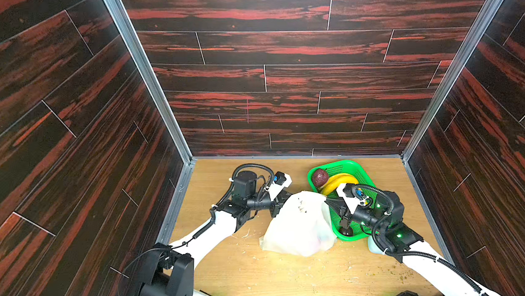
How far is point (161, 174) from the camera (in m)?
1.016
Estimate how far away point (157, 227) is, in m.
0.995
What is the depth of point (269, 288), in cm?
82.5
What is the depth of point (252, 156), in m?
1.251
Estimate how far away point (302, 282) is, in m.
0.825
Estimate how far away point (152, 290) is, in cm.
44.2
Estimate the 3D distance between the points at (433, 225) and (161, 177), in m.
1.239
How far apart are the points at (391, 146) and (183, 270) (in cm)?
114.3
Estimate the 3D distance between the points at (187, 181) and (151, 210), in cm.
24.5
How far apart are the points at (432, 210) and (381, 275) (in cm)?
43.8
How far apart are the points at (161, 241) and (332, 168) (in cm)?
82.3
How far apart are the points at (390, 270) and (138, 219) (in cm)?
97.4
